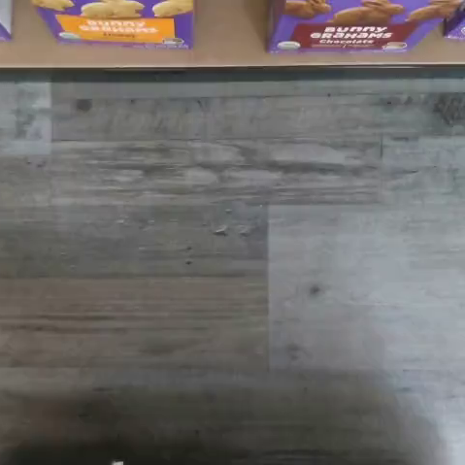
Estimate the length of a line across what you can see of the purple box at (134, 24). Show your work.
Physical size: about 13.4 cm
Edges: (48, 24), (193, 24)
Size in pixels = 193 - 48 = 145 px
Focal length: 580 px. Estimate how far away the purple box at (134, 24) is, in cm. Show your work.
Depth = focal length * physical size / size in pixels = 580 * 13.4 / 145 = 53.6 cm
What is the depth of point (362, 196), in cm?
65.5
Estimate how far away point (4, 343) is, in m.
0.674
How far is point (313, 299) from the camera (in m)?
0.657
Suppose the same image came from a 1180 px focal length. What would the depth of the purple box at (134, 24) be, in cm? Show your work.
Depth = focal length * physical size / size in pixels = 1180 * 13.4 / 145 = 109.0 cm
